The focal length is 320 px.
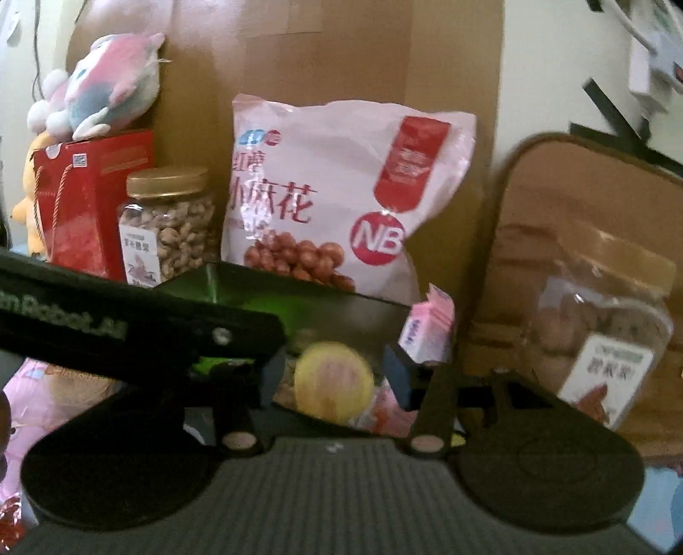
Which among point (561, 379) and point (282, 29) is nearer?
point (561, 379)

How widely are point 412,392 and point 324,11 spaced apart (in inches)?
13.08

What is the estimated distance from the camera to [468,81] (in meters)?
0.23

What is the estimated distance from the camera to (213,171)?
0.34 m

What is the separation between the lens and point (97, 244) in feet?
0.94

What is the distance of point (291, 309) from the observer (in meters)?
0.25

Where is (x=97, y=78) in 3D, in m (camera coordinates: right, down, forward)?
(-0.270, -0.225, 0.235)

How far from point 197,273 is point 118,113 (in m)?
0.24

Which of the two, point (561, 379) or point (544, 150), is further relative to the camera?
point (544, 150)

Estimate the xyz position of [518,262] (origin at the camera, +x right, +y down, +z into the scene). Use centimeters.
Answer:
(17.0, -1.1, 25.8)

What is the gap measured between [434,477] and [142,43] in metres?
0.48

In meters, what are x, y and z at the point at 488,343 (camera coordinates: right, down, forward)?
(0.157, 0.070, 0.292)

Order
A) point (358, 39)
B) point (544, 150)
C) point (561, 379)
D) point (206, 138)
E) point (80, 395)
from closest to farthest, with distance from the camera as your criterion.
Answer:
1. point (561, 379)
2. point (80, 395)
3. point (544, 150)
4. point (358, 39)
5. point (206, 138)

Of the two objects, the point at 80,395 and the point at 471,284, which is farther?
the point at 471,284

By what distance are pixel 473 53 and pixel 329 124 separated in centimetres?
15.1

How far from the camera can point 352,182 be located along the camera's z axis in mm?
248

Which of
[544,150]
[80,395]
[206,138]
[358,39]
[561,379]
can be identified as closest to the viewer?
[561,379]

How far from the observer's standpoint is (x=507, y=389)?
0.242 ft

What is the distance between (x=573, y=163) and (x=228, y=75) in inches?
14.35

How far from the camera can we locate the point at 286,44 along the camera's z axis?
0.26 metres

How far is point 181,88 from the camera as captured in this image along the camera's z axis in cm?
32.0

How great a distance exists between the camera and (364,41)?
0.787 ft

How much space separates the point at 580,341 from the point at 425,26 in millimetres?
281
